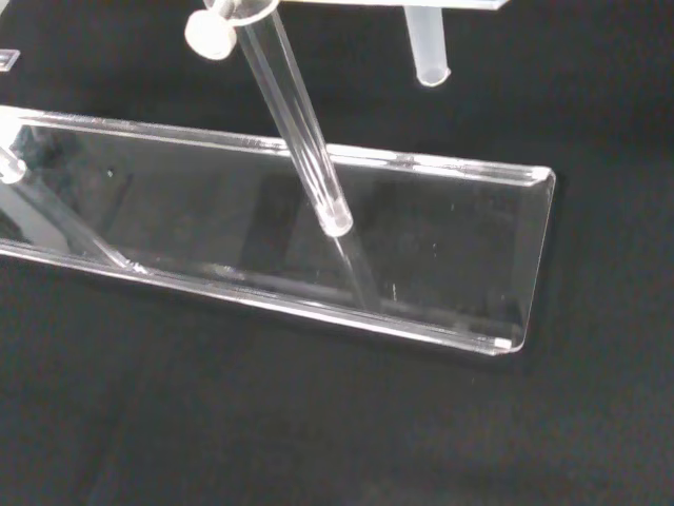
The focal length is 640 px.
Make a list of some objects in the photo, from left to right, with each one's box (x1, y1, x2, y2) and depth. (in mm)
- clear acrylic rack: [0, 108, 555, 354], 311 mm
- translucent plastic tube: [237, 12, 353, 237], 216 mm
- translucent plastic tube: [404, 6, 451, 86], 193 mm

